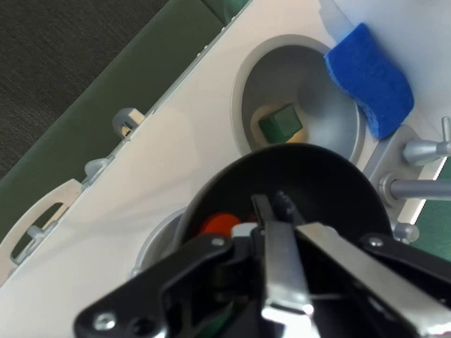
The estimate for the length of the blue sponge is 11 cm.
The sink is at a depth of 39 cm.
